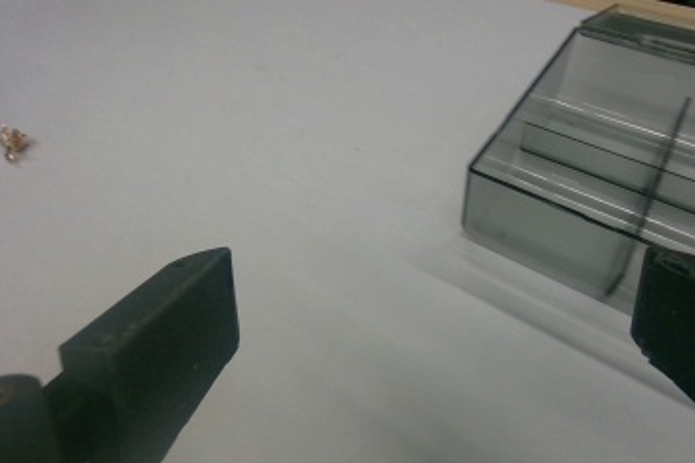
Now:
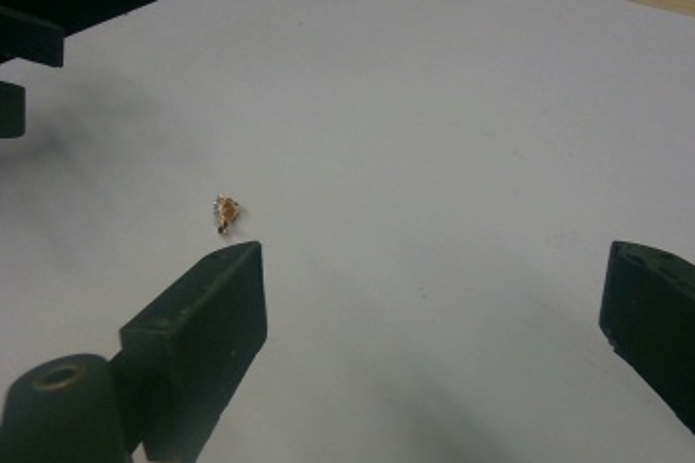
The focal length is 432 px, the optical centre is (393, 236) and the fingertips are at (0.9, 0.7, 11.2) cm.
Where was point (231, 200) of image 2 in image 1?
[18, 132]
